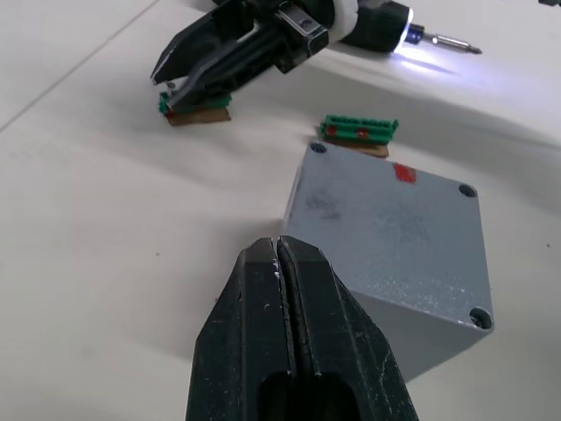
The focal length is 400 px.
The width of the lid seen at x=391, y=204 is 3 inches.
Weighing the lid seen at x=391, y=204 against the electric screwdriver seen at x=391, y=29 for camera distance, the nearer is the lid.
